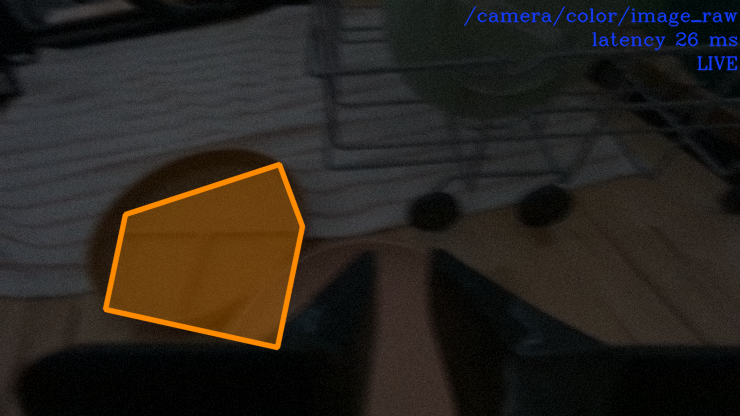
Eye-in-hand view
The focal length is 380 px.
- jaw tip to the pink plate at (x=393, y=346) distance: 0.185 metres.
